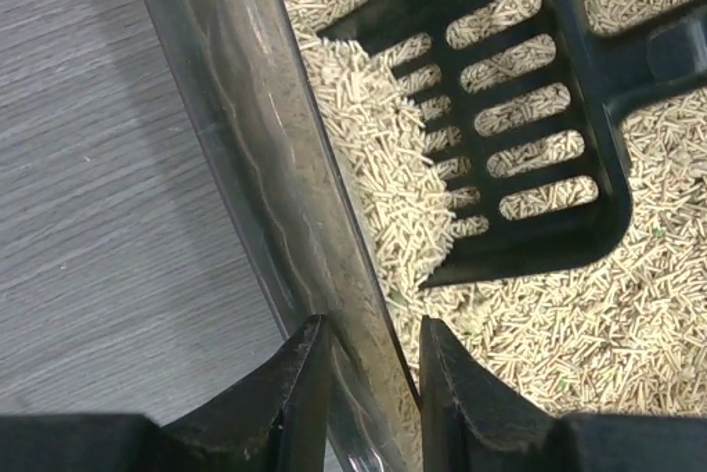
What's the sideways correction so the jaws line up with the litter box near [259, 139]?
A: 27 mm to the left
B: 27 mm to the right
A
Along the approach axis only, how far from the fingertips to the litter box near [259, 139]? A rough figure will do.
26 mm
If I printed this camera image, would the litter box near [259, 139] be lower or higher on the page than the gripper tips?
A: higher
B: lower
A
